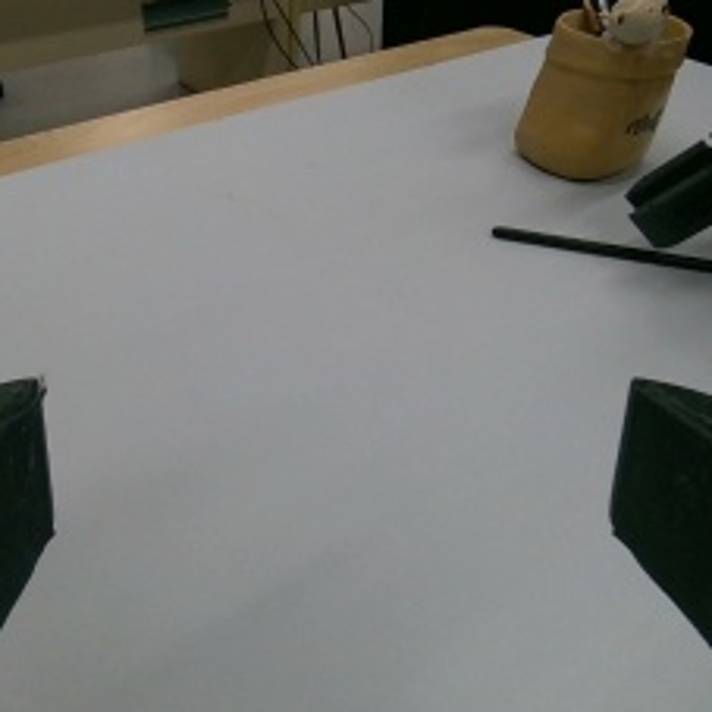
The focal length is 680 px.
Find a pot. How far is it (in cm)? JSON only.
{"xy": [600, 92], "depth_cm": 37.4}
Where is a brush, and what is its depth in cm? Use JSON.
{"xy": [647, 255], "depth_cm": 34.2}
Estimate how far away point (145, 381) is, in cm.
28.2
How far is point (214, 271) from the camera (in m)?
0.339
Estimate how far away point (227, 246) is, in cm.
35.5
